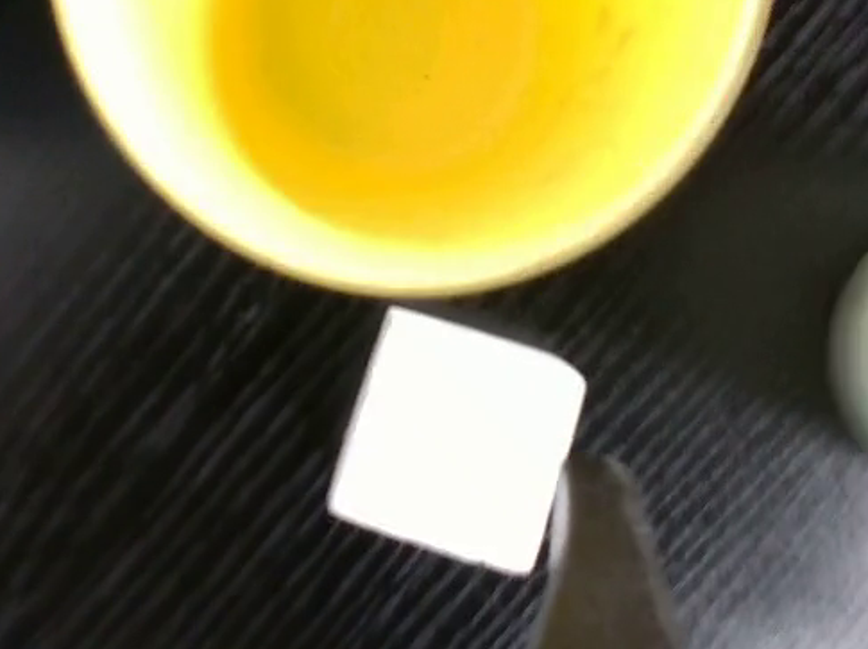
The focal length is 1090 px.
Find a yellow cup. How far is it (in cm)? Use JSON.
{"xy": [410, 56], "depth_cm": 19.9}
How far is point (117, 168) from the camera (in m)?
0.209
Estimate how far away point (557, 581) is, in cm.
8.8
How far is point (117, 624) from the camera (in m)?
0.206
